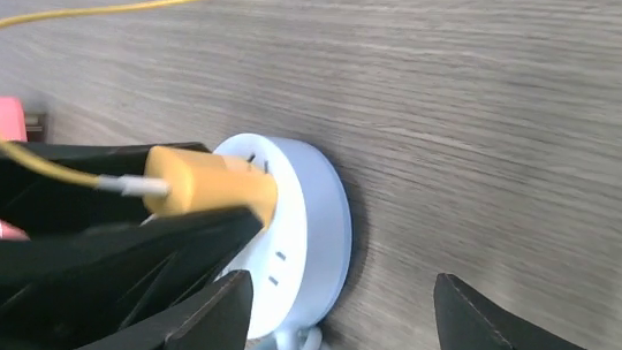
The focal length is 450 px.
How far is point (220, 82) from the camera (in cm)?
27.6
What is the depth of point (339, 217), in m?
0.202
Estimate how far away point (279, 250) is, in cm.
19.9
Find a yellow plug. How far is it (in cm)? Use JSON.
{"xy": [205, 180], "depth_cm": 17.5}
